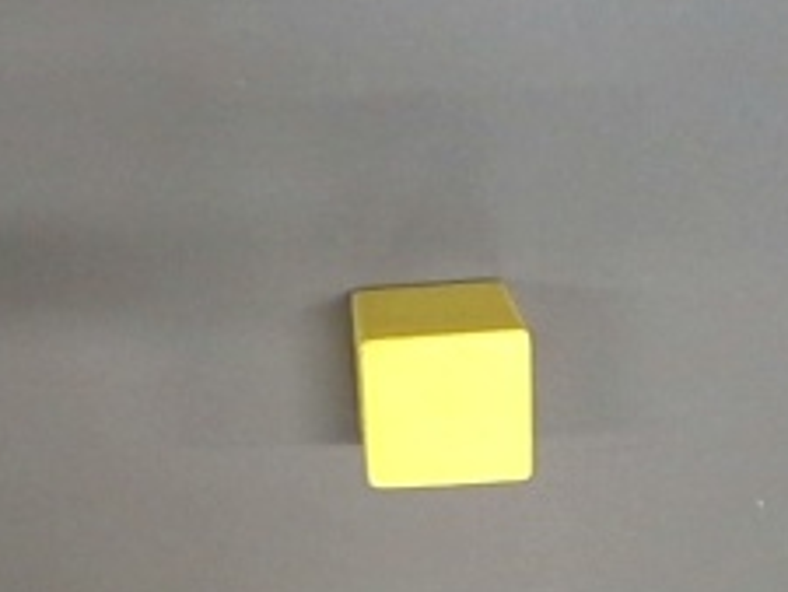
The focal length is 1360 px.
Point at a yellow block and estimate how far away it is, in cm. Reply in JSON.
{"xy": [446, 387], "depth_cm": 40.4}
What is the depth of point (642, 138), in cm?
42.6
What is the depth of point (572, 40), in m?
0.418
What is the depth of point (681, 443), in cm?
45.5
